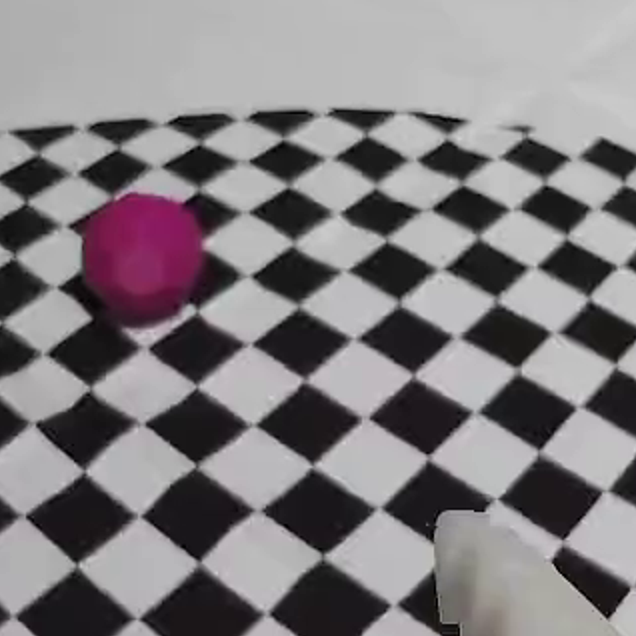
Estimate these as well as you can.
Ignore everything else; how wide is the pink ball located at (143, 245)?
Around 3.2 cm, I'd say.
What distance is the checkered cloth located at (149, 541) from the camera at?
The depth is 24.9 cm.
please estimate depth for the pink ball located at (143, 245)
Around 28.0 cm.
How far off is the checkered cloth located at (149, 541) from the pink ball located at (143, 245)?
I'd say 7.8 cm.
